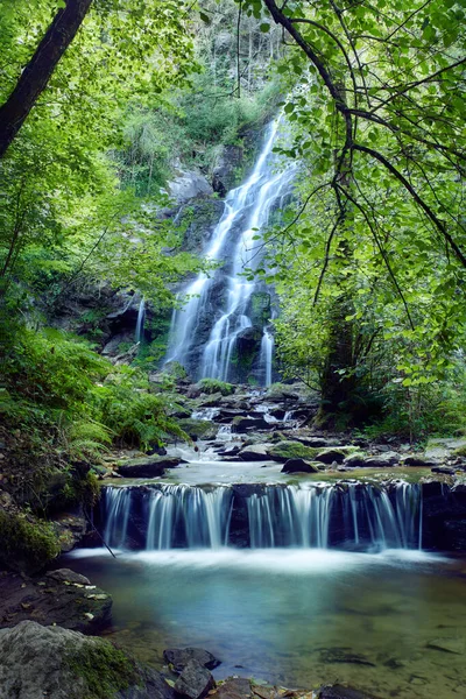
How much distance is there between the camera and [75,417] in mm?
7148

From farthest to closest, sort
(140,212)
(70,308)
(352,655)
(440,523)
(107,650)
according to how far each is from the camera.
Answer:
(70,308)
(140,212)
(440,523)
(352,655)
(107,650)

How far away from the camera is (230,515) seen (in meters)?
7.20

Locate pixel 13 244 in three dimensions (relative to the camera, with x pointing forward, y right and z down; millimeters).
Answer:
(7168, -3209, -1541)

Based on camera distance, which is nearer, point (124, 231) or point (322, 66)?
point (322, 66)

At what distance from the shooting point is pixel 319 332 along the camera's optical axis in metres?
12.3

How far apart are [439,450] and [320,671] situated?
674 centimetres

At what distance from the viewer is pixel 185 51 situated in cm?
761

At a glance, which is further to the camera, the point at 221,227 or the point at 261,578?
the point at 221,227

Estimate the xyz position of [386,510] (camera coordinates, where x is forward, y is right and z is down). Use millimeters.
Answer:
(7344, 2294, 2416)

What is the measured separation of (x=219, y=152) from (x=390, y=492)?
31622mm

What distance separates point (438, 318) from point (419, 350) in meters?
0.27

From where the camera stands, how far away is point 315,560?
6.68 meters

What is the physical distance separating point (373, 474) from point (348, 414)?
14.4ft

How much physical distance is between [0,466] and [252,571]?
10.8 feet

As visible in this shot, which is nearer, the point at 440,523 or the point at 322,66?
the point at 322,66

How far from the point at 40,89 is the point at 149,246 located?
6.27 meters

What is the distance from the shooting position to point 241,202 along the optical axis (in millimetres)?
29938

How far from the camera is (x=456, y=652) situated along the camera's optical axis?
4031 millimetres

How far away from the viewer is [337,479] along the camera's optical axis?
7.93m

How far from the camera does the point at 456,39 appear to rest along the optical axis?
3041mm

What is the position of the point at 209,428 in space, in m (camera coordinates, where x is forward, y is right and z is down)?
(12.73, -0.62, 2.04)

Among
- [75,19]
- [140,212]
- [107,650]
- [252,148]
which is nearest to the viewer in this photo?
[107,650]
